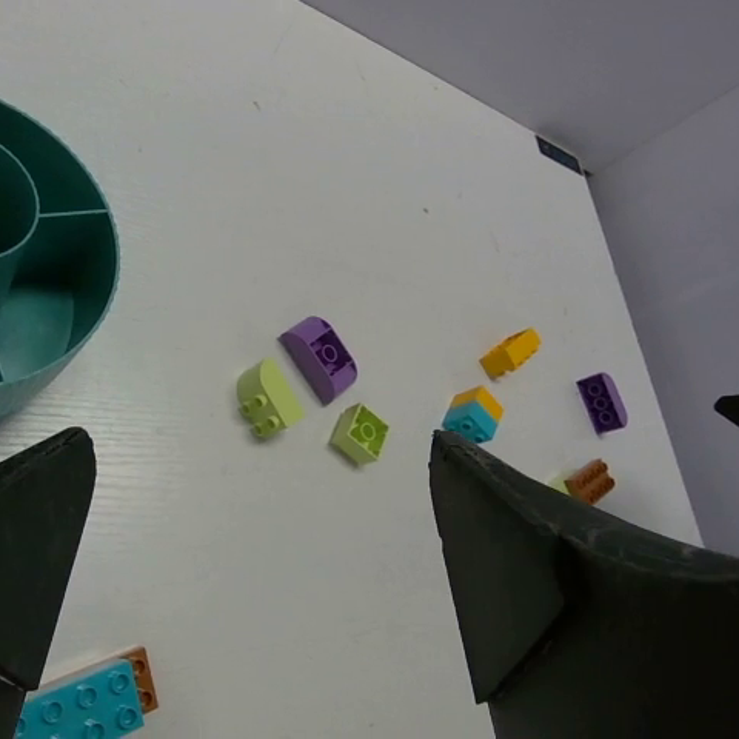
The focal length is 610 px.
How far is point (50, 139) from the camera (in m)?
0.291
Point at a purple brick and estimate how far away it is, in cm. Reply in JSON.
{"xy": [311, 342], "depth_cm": 44.3}
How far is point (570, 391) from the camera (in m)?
0.664
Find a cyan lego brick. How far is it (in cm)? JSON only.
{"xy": [468, 419], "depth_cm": 50.7}
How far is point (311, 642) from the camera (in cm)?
38.7
